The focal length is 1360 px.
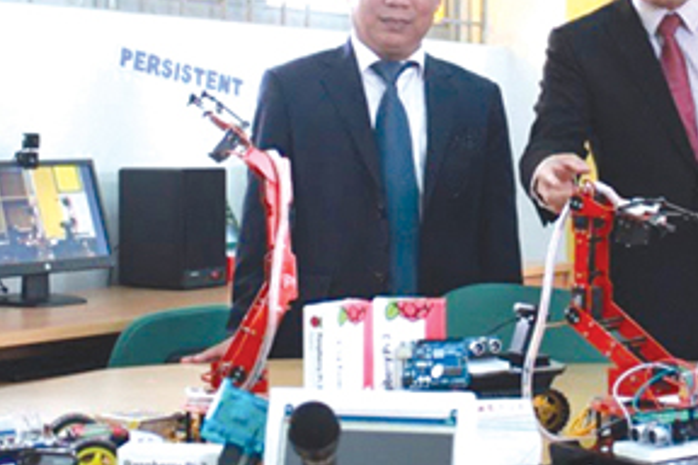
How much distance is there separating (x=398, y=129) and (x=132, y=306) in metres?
1.45

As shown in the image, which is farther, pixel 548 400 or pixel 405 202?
pixel 405 202

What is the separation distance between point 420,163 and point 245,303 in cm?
51

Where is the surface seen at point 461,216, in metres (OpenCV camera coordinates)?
(0.24, -0.03, 2.92)

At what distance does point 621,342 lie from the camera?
1.97m

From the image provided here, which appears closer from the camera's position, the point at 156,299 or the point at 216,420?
the point at 216,420

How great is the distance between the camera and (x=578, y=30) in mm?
2798

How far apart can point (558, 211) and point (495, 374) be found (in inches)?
17.7

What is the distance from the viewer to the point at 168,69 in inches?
187

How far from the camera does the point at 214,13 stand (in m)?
5.17

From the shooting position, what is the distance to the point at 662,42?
2732mm

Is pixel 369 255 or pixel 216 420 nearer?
pixel 216 420

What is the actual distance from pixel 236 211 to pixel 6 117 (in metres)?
0.93

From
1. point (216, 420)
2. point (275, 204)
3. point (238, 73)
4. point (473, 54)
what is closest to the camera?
point (216, 420)

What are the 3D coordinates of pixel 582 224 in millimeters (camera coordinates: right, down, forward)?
(345, -12, 1986)

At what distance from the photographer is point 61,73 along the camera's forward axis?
4.40m

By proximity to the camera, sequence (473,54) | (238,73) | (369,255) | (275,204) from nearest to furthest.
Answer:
(275,204)
(369,255)
(238,73)
(473,54)

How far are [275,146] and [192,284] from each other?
160 cm

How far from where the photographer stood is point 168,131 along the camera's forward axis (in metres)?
4.74

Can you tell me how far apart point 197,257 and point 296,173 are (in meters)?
1.61

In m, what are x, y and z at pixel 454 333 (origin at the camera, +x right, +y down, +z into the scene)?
(0.22, 0.21, 2.80)

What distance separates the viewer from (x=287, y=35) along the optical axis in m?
5.24

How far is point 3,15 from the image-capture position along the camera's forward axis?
423cm
